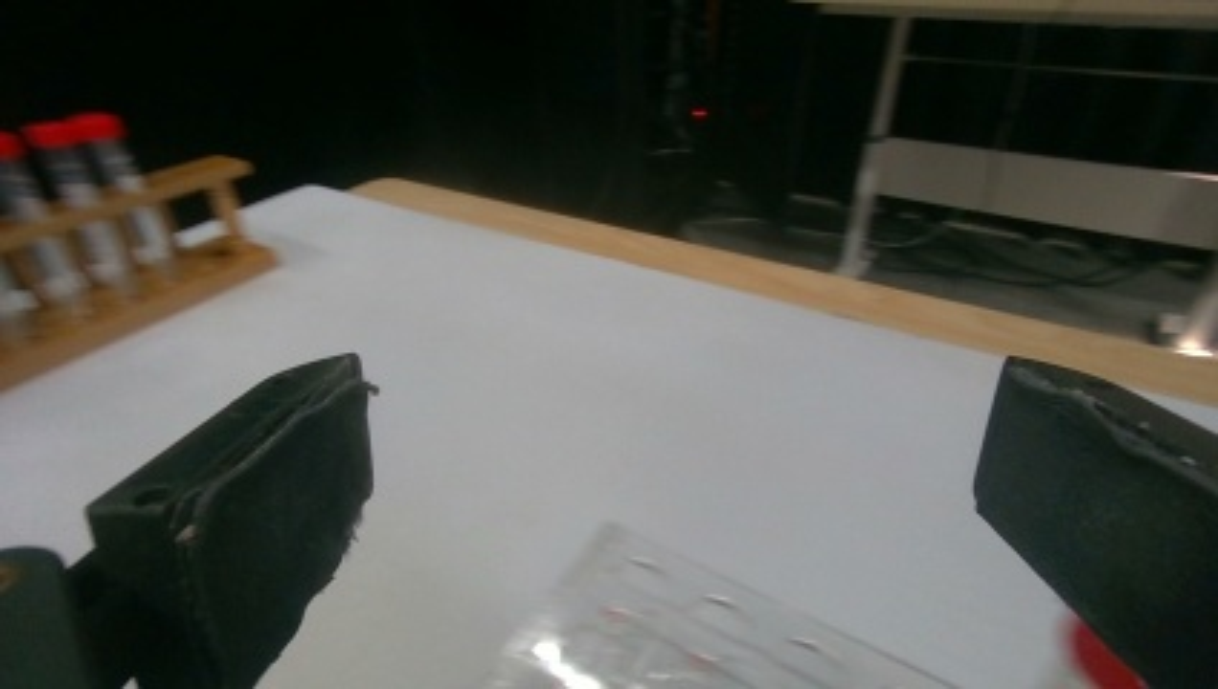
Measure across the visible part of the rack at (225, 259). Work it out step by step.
Actual size ≈ 8.2 cm
Edges: (101, 201), (141, 324)
Apparent size = sqrt((141 - 101)^2 + (324 - 201)^2) = 129 px
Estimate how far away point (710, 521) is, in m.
0.28
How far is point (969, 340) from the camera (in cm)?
42.7
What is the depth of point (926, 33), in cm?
157.0
